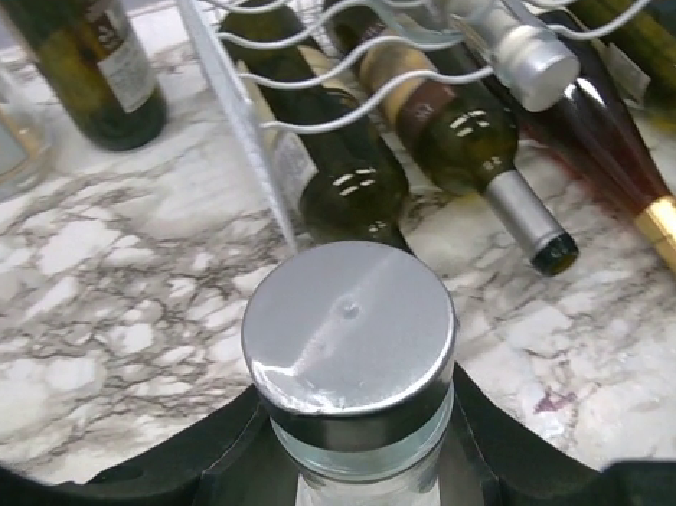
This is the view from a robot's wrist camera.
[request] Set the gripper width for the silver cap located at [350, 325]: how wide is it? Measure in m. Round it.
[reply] 0.03
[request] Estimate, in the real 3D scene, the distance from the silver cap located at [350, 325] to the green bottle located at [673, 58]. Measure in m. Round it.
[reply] 0.42
